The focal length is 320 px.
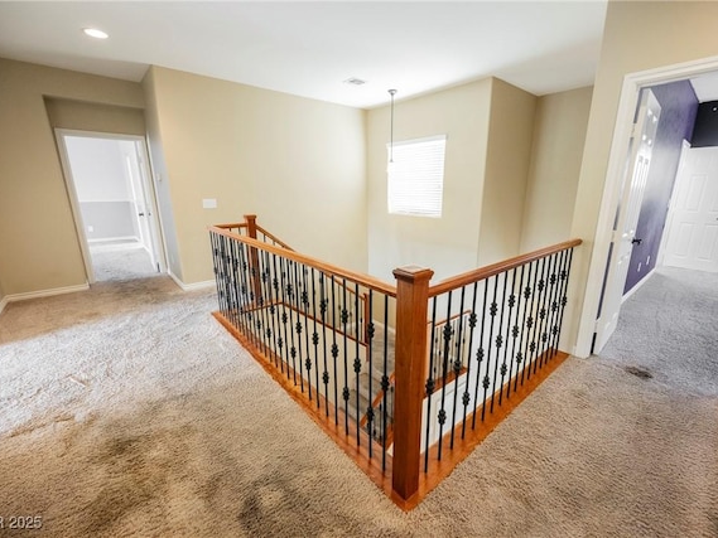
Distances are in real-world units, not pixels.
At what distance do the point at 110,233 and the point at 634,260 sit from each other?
989cm

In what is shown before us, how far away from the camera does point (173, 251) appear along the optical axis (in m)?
4.50

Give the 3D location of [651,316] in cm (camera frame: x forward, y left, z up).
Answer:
(323, -311, -51)

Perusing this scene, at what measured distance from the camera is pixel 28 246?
156 inches

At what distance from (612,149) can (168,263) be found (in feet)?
17.8

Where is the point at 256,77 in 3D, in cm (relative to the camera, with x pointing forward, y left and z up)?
(393, 122, 232)

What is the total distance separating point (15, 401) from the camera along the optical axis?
2.16 metres

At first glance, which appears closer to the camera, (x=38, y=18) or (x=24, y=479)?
(x=24, y=479)

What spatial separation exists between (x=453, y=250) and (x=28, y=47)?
16.5 ft

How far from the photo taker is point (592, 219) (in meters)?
2.27

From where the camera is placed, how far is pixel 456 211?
4405mm

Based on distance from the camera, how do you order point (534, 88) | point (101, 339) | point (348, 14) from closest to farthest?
point (348, 14), point (101, 339), point (534, 88)

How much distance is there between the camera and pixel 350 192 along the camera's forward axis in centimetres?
557

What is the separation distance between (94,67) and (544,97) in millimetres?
5521

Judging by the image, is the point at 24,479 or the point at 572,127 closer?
the point at 24,479

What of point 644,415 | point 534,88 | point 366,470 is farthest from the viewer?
point 534,88

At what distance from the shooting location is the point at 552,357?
8.14 ft

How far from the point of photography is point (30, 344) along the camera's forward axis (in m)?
2.89

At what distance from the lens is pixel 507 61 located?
3225 millimetres

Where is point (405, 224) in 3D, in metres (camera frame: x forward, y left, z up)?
(5.21, -0.79, 0.73)

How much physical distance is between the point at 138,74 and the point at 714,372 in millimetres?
6292

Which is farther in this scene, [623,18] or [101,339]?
[101,339]

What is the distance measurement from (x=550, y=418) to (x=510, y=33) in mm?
3021
